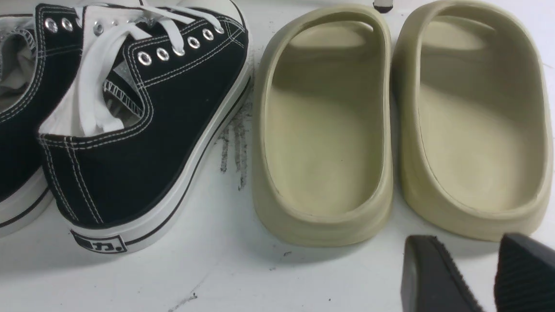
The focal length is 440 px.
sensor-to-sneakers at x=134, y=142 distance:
25.5 centimetres
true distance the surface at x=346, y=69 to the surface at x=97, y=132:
19.4 centimetres
